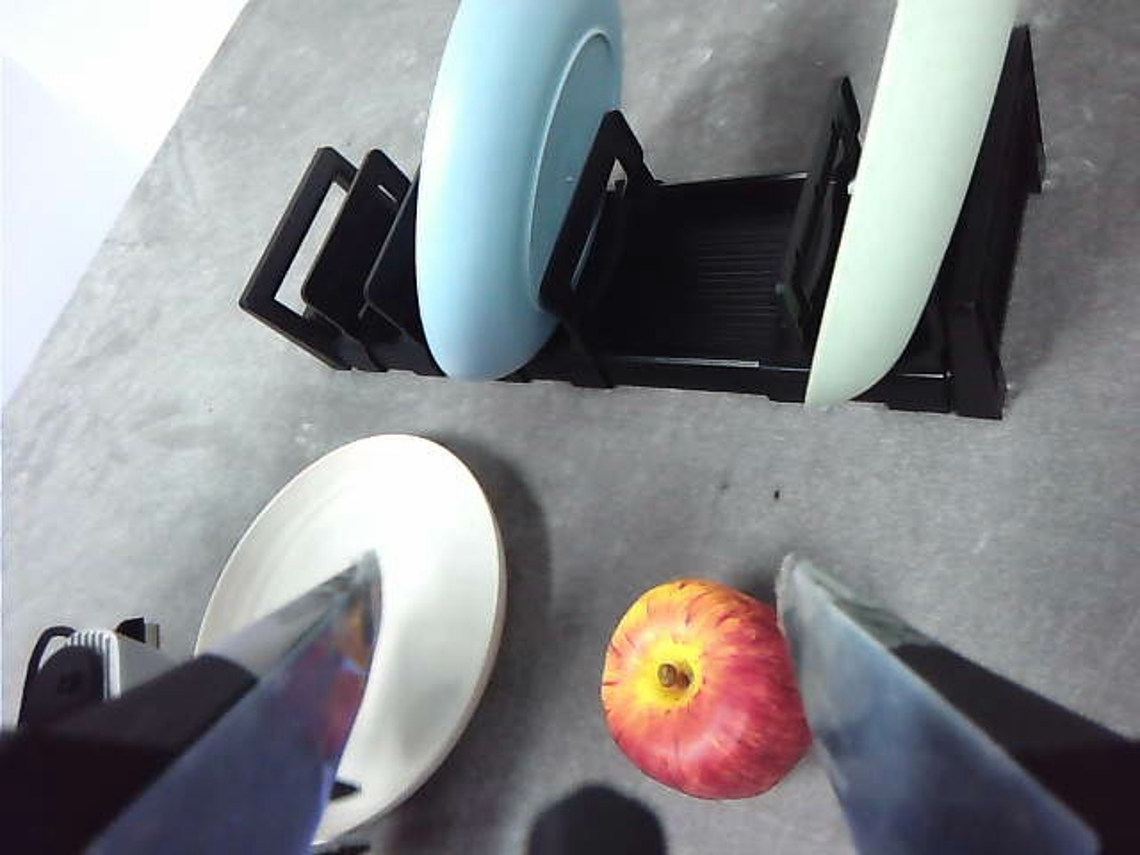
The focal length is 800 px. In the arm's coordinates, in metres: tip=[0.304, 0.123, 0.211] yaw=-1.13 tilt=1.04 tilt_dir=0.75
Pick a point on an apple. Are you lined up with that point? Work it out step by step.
Apple: at (704, 684)
Spot straight below the gripper: (841, 787)
Error right in the image ~ -0.026 m
Error up in the image ~ 0.021 m
Image right, in the arm's axes = (cos(yaw), sin(yaw)) = (cos(-1.13), sin(-1.13)) = (0.427, -0.904)
Image up, in the arm's axes = (-sin(yaw), cos(yaw)) = (0.904, 0.427)
Move = error right * image right + error up * image up = -0.026 * (0.427, -0.904) + 0.021 * (0.904, 0.427) = (0.008, 0.032) m
Goal = tip + move = (0.304, 0.123) + (0.008, 0.032) = (0.312, 0.155) m
Length of the move = sqrt(0.008**2 + 0.032**2) = 0.033 m
Lined up (within 0.02 m)? 0.033 >= 0.02, so no
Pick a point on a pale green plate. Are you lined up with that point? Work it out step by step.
Pale green plate: at (918, 179)
Spot straight below the gripper: (841, 787)
Error right in the image ~ 0.070 m
Error up in the image ~ 0.104 m
Image right, in the arm's axes = (cos(yaw), sin(yaw)) = (cos(-1.13), sin(-1.13)) = (0.427, -0.904)
Image up, in the arm's axes = (-sin(yaw), cos(yaw)) = (0.904, 0.427)
Move = error right * image right + error up * image up = 0.070 * (0.427, -0.904) + 0.104 * (0.904, 0.427) = (0.124, -0.019) m
Goal = tip + move = (0.304, 0.123) + (0.124, -0.019) = (0.428, 0.104) m
Length of the move = sqrt(0.124**2 + (-0.019)**2) = 0.125 m
Lined up (within 0.02 m)? 0.125 >= 0.02, so no
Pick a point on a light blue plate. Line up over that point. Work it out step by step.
Light blue plate: at (519, 179)
Spot straight below the gripper: (841, 787)
Error right in the image ~ -0.050 m
Error up in the image ~ 0.180 m
Image right, in the arm's axes = (cos(yaw), sin(yaw)) = (cos(-1.13), sin(-1.13)) = (0.427, -0.904)
Image up, in the arm's axes = (-sin(yaw), cos(yaw)) = (0.904, 0.427)
Move = error right * image right + error up * image up = -0.050 * (0.427, -0.904) + 0.180 * (0.904, 0.427) = (0.141, 0.122) m
Goal = tip + move = (0.304, 0.123) + (0.141, 0.122) = (0.445, 0.245) m
Length of the move = sqrt(0.141**2 + 0.122**2) = 0.186 m
Lined up to begin with (within 0.02 m)? 0.186 >= 0.02, so no
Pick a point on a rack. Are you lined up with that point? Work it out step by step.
Rack: at (713, 268)
Spot straight below the gripper: (841, 787)
Error right in the image ~ -0.017 m
Error up in the image ~ 0.238 m
Image right, in the arm's axes = (cos(yaw), sin(yaw)) = (cos(-1.13), sin(-1.13)) = (0.427, -0.904)
Image up, in the arm's axes = (-sin(yaw), cos(yaw)) = (0.904, 0.427)
Move = error right * image right + error up * image up = -0.017 * (0.427, -0.904) + 0.238 * (0.904, 0.427) = (0.208, 0.117) m
Goal = tip + move = (0.304, 0.123) + (0.208, 0.117) = (0.512, 0.240) m
Length of the move = sqrt(0.208**2 + 0.117**2) = 0.239 m
Lined up (within 0.02 m)? 0.239 >= 0.02, so no
